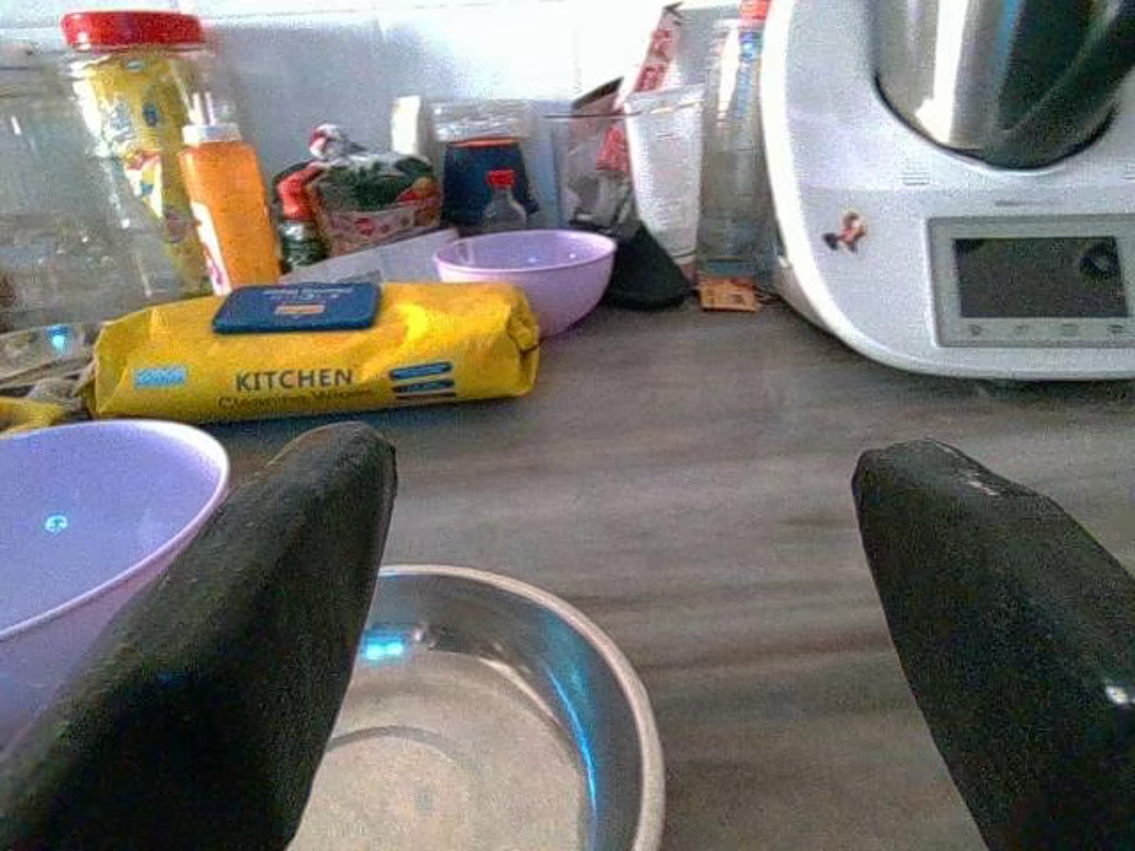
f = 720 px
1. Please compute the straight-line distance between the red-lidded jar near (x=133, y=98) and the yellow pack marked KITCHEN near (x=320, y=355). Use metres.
About 0.384 m, straight-line.
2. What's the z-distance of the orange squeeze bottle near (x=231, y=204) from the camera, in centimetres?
About 51.1 cm.
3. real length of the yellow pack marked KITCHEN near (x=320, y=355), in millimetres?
Looks like 238 mm.
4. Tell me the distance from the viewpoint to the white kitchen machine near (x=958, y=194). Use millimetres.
Roughly 424 mm from the viewpoint.
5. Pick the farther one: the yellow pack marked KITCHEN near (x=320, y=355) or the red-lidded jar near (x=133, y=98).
The red-lidded jar, by depth.
